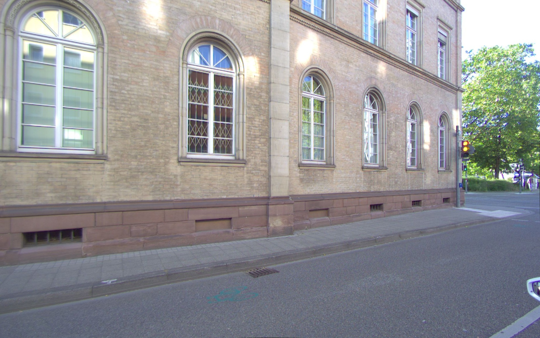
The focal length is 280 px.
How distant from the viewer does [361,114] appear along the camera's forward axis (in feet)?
31.5

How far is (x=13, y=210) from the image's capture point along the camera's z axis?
4.63 metres

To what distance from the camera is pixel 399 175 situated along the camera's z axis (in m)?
11.3

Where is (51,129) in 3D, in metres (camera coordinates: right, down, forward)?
(-4.06, -0.73, 5.11)

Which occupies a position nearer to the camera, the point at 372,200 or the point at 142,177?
the point at 142,177

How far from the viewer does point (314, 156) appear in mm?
8838

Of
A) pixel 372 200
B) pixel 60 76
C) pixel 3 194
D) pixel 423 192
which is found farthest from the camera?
pixel 423 192

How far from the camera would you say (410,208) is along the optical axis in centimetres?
1150

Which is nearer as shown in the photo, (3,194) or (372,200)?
(3,194)

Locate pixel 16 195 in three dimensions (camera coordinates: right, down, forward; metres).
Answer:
(-4.34, 0.40, 4.70)

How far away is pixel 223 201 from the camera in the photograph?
6.32 m

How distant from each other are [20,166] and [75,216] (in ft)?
3.85

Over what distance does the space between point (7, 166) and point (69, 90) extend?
5.87 ft

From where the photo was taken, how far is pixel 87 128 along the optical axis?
552cm

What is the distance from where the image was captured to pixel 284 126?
7.11m

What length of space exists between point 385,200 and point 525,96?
89.0 feet

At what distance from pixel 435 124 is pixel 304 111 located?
8.28m

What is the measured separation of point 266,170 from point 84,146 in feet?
12.6

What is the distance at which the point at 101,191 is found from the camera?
526 centimetres

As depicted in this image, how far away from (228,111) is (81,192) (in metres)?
3.53

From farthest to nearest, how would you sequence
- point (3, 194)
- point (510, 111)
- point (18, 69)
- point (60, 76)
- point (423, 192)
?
point (510, 111)
point (423, 192)
point (60, 76)
point (18, 69)
point (3, 194)

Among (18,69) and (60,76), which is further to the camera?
(60,76)

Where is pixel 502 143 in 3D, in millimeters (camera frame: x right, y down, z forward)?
(31302, -3572, 37573)
